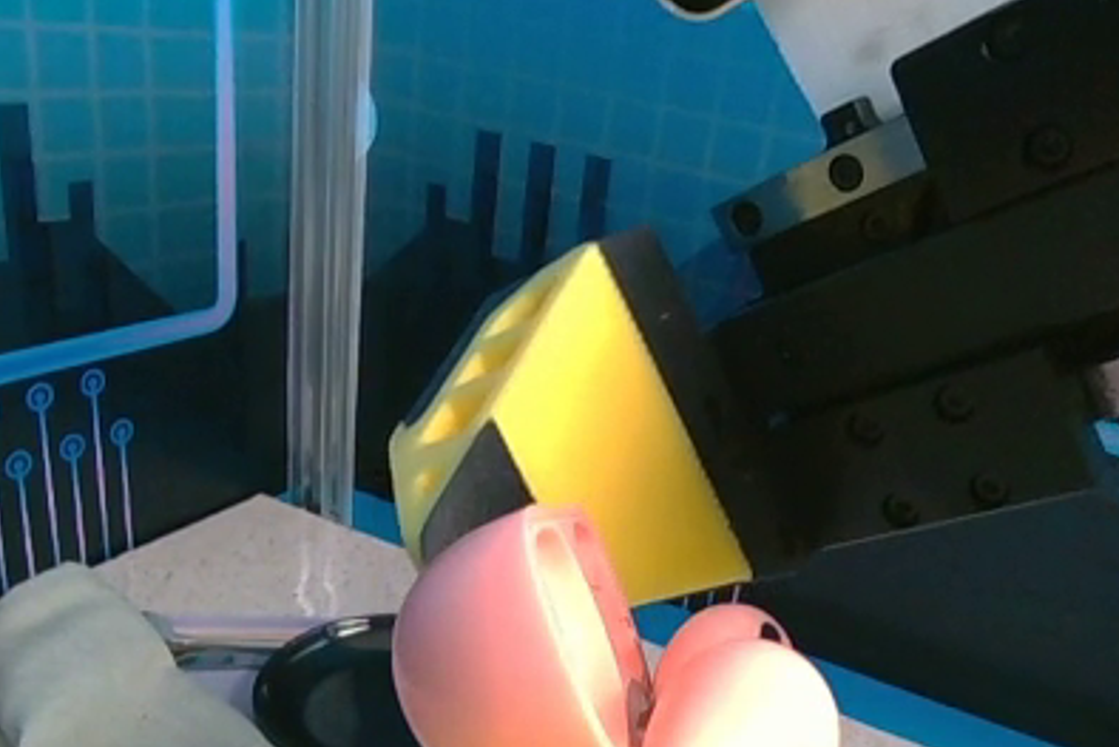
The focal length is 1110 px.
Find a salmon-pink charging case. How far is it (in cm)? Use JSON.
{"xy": [521, 671], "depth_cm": 7.2}
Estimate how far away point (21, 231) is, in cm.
62.3
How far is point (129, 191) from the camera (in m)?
0.677
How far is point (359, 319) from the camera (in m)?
0.853
